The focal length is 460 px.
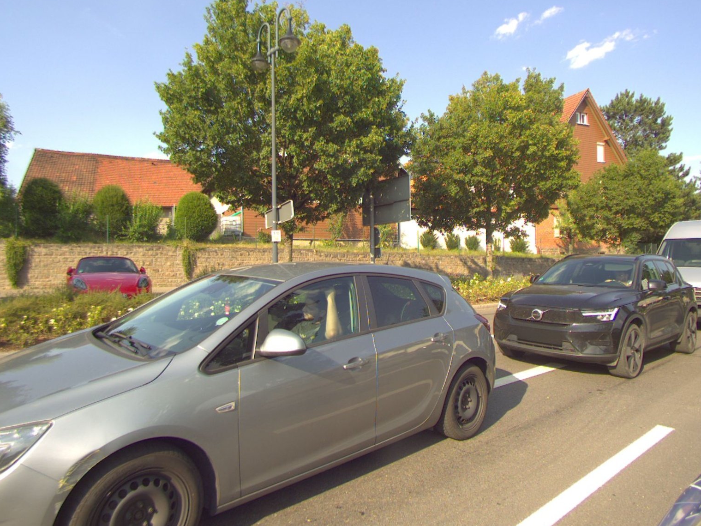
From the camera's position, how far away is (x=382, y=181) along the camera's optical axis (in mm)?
13967

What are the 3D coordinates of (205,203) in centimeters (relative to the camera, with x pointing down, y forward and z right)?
(-282, 2244, -721)

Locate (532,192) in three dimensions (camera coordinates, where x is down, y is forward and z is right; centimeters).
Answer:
(-281, 1918, 753)

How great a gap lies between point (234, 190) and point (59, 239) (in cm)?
1127

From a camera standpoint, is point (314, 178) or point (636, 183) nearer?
point (314, 178)

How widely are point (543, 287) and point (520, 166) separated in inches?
492

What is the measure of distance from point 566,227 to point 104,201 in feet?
98.7

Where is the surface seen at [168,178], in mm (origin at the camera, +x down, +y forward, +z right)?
(-7293, 40337, -16236)

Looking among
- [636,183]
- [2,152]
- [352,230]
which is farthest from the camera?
[352,230]

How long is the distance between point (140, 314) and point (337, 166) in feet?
29.8

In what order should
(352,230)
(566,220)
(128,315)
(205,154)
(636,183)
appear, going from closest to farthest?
(128,315) < (205,154) < (636,183) < (352,230) < (566,220)

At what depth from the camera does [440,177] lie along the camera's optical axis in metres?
18.2

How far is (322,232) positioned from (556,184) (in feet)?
46.3

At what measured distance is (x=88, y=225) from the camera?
2057 cm

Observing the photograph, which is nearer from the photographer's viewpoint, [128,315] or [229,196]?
[128,315]

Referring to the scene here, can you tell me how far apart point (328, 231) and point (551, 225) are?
1826cm

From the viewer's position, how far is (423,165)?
1838cm

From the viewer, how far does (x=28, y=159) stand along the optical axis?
36.9 metres

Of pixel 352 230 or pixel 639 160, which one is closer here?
pixel 639 160

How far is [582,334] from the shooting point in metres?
5.92

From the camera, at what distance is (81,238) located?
20.4m

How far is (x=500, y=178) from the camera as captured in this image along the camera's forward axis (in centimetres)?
1715

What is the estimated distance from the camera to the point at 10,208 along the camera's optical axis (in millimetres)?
19191
